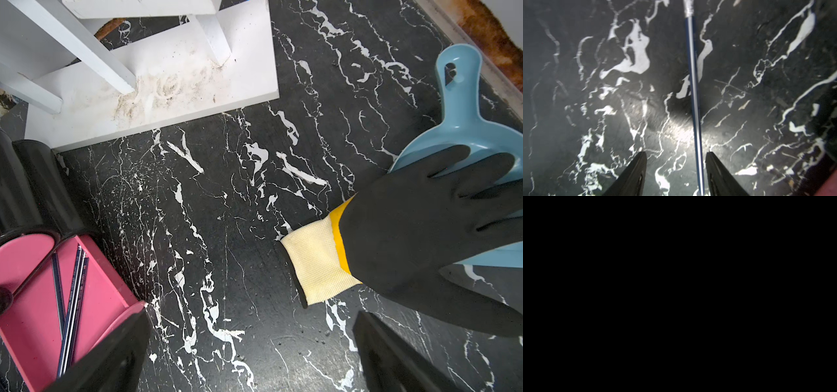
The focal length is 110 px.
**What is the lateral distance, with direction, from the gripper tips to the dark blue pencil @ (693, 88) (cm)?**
right: 1.5

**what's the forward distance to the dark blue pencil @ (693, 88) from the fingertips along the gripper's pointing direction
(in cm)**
2.6

